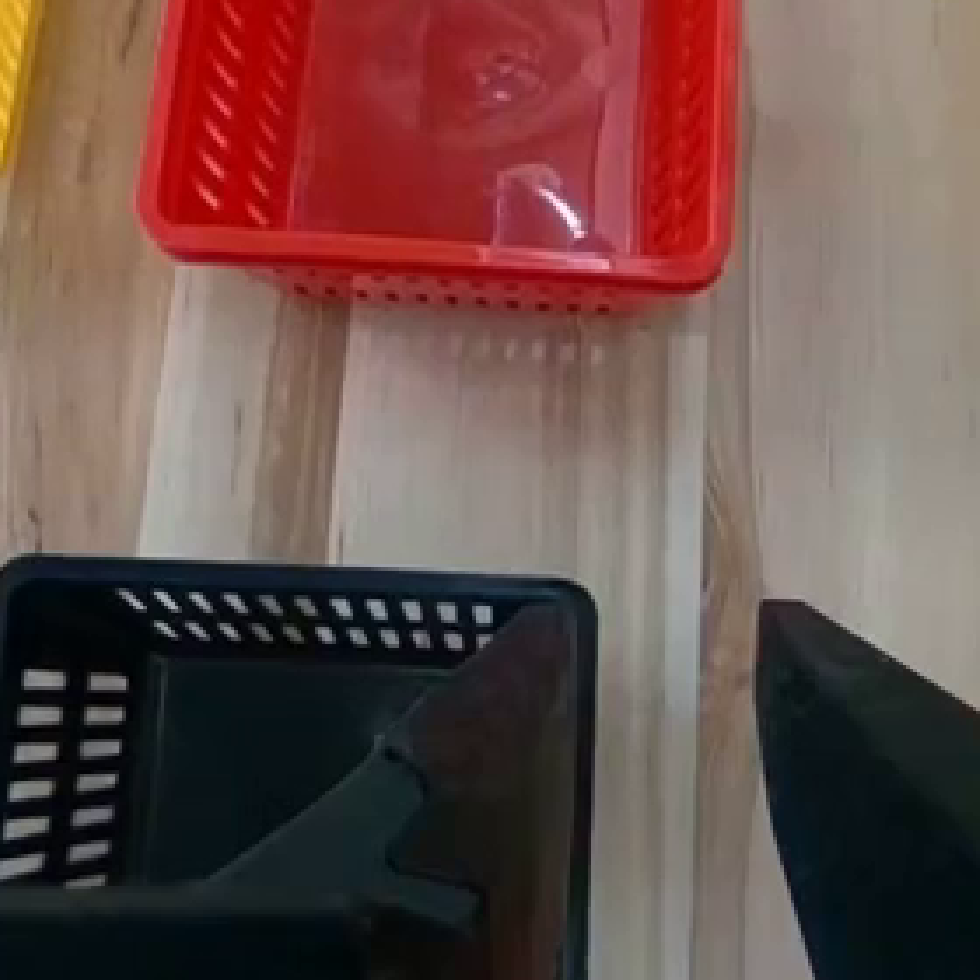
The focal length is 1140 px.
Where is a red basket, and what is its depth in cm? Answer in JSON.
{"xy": [446, 131], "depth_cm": 29.1}
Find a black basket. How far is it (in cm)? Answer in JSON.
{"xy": [197, 684], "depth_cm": 26.0}
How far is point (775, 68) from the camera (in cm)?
30.1
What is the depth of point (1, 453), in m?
0.271
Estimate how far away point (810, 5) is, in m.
0.306
